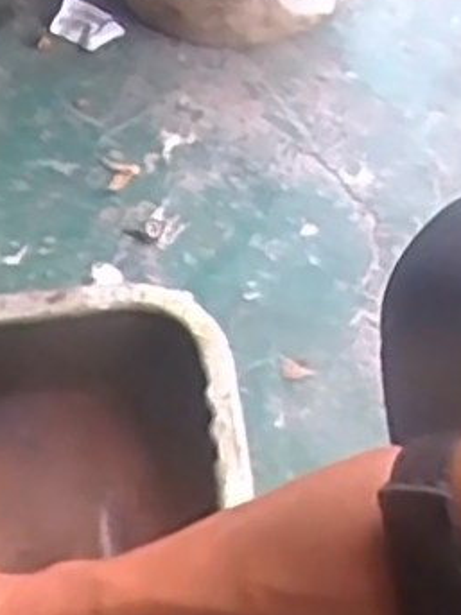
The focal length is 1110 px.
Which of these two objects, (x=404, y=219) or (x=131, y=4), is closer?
(x=404, y=219)

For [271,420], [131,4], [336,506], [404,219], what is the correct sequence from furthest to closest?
[131,4]
[404,219]
[271,420]
[336,506]

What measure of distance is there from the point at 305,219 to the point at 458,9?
29.0 cm

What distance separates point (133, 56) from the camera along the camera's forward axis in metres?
1.024

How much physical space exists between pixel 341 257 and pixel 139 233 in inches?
6.61

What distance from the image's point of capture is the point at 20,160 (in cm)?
95.6

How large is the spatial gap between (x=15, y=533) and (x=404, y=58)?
0.556m

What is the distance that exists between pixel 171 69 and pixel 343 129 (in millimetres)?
173

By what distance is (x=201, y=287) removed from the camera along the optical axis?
90.5 cm

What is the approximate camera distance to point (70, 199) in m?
0.946

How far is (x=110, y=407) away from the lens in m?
0.814

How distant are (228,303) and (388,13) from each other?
14.56 inches

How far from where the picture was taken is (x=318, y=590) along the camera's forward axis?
1.133 ft

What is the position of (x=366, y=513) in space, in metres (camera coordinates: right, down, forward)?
(0.039, 0.059, 0.339)

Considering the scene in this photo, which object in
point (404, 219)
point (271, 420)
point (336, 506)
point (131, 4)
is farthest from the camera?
point (131, 4)

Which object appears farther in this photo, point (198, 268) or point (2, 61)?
point (2, 61)

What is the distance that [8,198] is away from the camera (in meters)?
0.934

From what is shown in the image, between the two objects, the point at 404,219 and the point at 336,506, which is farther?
the point at 404,219

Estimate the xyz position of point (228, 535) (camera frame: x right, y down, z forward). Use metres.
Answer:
(-0.001, 0.073, 0.375)

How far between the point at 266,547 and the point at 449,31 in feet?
2.589

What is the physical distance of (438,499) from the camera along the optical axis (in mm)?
320

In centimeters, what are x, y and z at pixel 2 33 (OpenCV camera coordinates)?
(-22.0, -26.4, 103.9)

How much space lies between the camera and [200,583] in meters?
0.371
